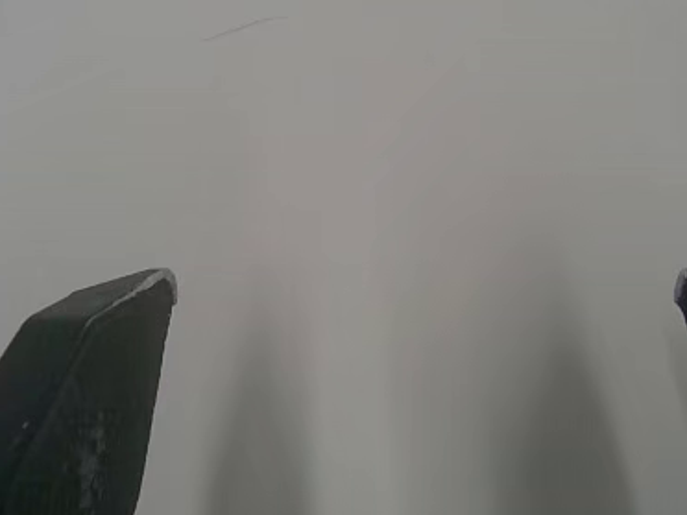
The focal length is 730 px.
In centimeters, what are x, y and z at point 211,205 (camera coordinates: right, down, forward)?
(-2.5, -1.0, 14.1)

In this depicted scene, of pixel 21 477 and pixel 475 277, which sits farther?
pixel 475 277

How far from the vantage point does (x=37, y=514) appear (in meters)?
0.062

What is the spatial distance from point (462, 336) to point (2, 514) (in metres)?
0.084

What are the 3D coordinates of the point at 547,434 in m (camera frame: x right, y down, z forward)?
(0.033, 0.029, 0.119)

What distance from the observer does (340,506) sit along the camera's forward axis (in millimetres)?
119

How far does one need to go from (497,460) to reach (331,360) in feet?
0.105

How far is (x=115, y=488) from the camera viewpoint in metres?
0.079

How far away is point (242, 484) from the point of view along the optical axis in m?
0.121

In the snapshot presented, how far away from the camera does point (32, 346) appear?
0.071 metres

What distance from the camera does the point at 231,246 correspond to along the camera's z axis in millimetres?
138

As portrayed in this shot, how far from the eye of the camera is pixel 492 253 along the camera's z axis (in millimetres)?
132

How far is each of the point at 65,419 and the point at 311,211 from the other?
78 millimetres

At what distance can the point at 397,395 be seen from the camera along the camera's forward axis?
0.407ft

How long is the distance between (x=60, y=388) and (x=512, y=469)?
0.252ft

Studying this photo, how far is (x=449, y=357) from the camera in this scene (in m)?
0.126

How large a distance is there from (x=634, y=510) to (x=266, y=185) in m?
0.085

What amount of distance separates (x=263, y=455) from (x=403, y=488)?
0.078 ft

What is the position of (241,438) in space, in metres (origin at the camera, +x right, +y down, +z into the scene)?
(-0.017, 0.030, 0.124)
